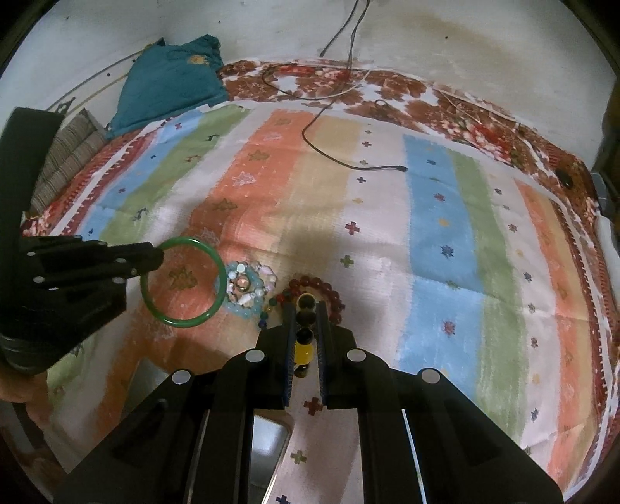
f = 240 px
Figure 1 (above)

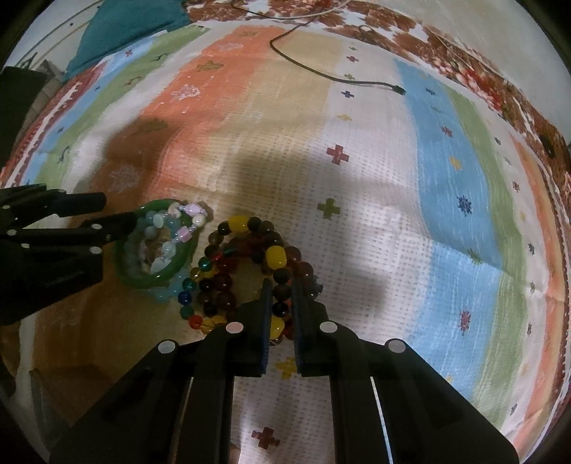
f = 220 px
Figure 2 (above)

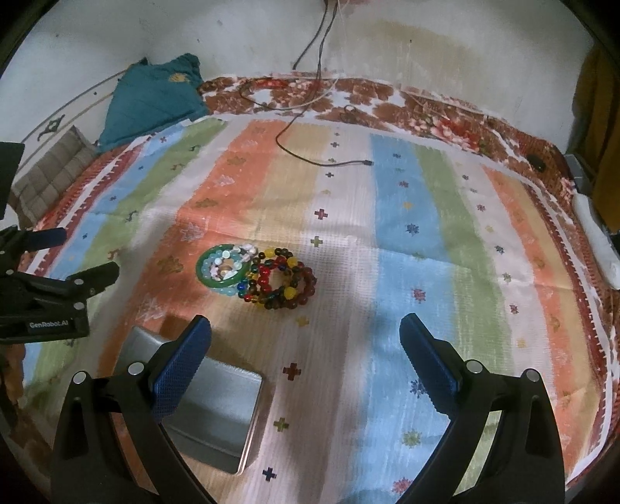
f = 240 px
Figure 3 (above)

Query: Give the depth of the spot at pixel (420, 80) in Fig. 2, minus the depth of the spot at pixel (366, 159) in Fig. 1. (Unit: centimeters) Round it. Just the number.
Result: -15
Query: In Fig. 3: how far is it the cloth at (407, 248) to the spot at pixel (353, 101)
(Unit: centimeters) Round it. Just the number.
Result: 58
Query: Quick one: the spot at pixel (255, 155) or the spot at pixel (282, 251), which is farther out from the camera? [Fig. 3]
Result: spot at pixel (255, 155)
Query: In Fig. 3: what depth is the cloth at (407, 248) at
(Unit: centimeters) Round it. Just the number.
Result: 31
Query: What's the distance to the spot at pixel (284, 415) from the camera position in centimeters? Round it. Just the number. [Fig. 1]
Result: 19
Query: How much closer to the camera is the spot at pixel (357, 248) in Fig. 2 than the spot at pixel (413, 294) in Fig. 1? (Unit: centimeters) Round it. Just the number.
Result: 11
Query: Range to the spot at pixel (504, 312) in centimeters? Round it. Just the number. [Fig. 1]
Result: 25
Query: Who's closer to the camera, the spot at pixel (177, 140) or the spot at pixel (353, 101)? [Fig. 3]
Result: spot at pixel (177, 140)
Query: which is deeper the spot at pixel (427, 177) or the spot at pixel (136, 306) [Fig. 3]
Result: spot at pixel (427, 177)
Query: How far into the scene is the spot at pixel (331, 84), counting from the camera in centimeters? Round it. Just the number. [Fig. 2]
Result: 22
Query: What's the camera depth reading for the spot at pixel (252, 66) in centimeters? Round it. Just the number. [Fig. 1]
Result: 67
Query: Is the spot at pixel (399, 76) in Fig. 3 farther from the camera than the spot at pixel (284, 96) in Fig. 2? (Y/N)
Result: Y.
